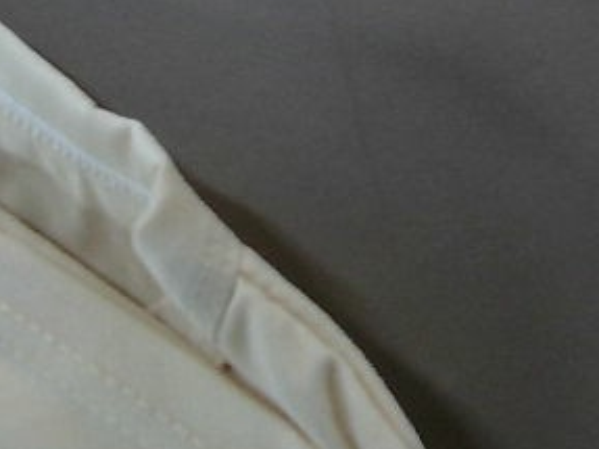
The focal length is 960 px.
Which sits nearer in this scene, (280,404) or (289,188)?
(280,404)

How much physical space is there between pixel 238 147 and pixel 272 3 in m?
0.030

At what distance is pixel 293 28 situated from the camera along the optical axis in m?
0.194

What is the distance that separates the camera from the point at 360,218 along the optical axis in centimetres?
19.4

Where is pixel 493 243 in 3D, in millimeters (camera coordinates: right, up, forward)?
(38, -4, 188)

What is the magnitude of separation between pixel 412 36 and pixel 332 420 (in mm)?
75

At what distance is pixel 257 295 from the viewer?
177mm

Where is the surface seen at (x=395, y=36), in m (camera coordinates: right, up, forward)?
(0.019, 0.037, 0.190)

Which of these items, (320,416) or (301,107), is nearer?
(320,416)

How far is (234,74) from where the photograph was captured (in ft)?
0.648

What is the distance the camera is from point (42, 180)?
7.74 inches

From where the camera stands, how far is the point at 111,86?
204 mm

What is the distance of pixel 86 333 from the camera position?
0.617 feet

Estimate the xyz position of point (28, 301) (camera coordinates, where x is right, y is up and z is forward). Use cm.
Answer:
(-5.3, -1.5, 19.2)

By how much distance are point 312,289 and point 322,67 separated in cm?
4.5

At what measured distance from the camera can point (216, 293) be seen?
0.588 ft

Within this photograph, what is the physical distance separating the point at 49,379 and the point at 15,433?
1.2 cm

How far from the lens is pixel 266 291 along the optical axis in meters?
0.177

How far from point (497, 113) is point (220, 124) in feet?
0.186

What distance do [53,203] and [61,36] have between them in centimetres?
3.7

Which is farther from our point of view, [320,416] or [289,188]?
[289,188]
